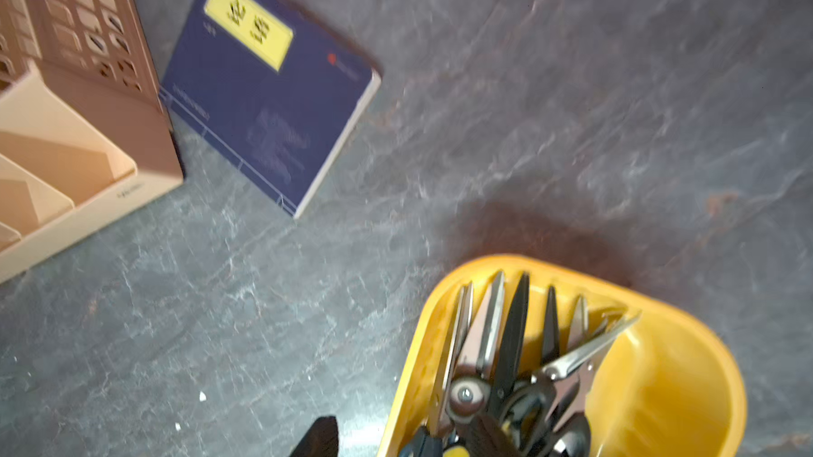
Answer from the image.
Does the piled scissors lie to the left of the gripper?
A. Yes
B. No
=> B
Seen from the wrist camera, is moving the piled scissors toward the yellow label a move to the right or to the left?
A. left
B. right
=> A
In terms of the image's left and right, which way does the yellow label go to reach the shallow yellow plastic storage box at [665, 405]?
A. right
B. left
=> A
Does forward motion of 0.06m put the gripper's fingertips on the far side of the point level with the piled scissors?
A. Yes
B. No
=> B
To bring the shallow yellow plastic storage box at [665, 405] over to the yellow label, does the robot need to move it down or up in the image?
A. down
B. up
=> B
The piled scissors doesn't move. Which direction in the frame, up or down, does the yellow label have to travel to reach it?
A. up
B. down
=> B
